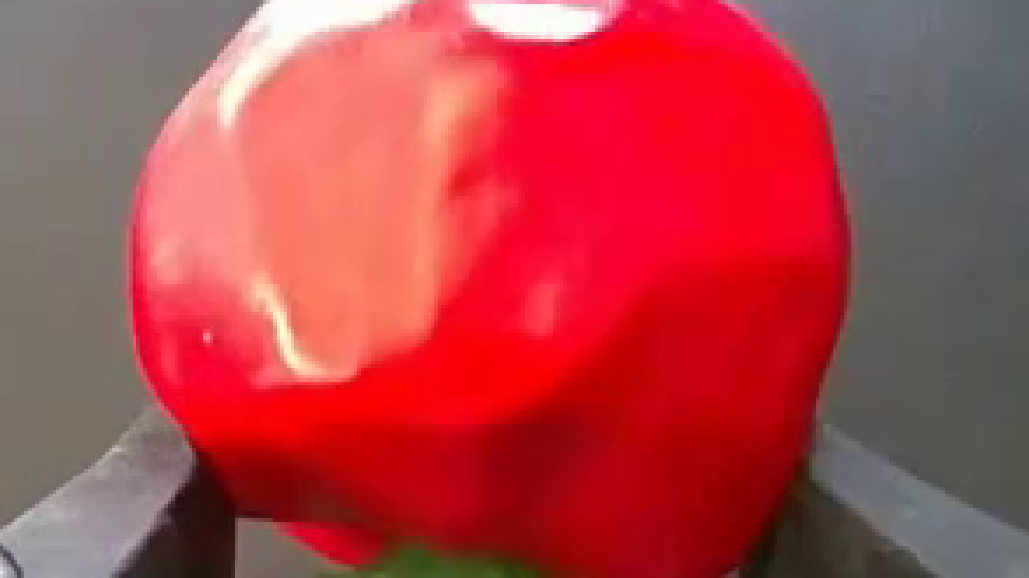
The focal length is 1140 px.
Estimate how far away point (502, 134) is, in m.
0.077
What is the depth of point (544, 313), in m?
0.075
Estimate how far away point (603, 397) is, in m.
0.078
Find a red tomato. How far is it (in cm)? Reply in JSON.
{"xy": [491, 239], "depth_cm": 7.6}
